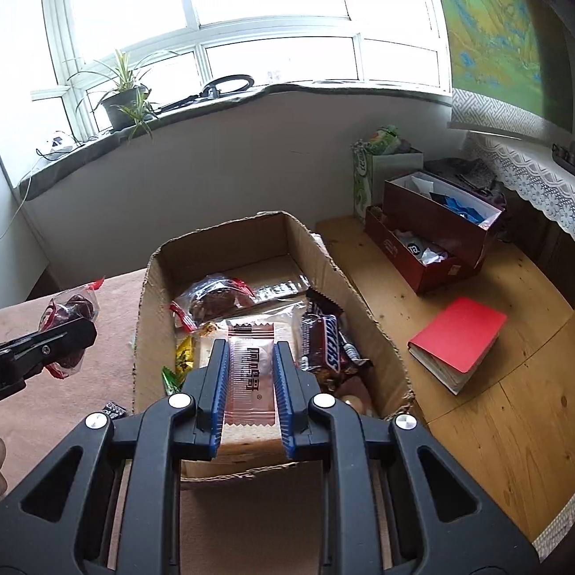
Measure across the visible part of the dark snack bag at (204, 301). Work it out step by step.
Actual span ≈ 8.3 cm
Endpoints: (175, 314), (246, 284)
Span in pixels = √((246 − 175)² + (314 − 284)²) = 77 px
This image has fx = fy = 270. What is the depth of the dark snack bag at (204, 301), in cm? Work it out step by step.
Depth = focal length × actual span ÷ span in pixels = 270 × 8.3 ÷ 77 = 29.1 cm
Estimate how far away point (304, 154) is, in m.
0.726
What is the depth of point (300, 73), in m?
1.160
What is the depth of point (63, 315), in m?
0.142
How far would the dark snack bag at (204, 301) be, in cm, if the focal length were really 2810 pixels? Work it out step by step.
Depth = focal length × actual span ÷ span in pixels = 2810 × 8.3 ÷ 77 = 302.9 cm
